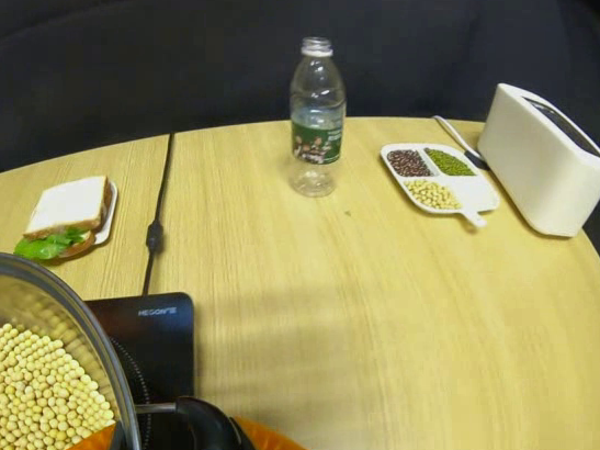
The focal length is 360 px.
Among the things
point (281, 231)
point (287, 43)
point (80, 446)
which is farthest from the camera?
point (287, 43)

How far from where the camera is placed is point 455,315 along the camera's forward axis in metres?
0.344

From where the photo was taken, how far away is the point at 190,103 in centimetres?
57.9

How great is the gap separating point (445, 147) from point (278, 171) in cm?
30.0

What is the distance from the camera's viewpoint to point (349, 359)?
0.301m

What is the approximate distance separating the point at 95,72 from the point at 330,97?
15.80 inches

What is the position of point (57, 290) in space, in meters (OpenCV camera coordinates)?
(-0.114, 0.034, 0.137)

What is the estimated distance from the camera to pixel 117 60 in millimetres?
473

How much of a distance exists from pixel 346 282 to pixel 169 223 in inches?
8.81

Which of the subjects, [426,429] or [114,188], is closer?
[426,429]

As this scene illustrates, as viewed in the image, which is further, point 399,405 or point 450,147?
point 450,147

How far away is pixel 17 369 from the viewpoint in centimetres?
14.5

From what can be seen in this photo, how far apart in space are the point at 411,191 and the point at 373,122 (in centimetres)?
23.9

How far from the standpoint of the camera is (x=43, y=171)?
0.482 metres

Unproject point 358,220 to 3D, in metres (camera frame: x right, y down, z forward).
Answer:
(0.073, -0.008, 0.435)

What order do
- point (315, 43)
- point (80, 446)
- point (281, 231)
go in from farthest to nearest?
point (281, 231) → point (315, 43) → point (80, 446)

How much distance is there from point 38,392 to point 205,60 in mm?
573

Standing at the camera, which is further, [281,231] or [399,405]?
[281,231]

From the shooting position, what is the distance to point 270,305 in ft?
1.106

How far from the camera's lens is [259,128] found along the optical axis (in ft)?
1.943

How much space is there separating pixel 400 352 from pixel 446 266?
13.8 cm

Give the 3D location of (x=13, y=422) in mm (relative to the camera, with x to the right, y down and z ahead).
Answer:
(-151, 126, 119)

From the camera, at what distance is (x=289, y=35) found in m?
0.523
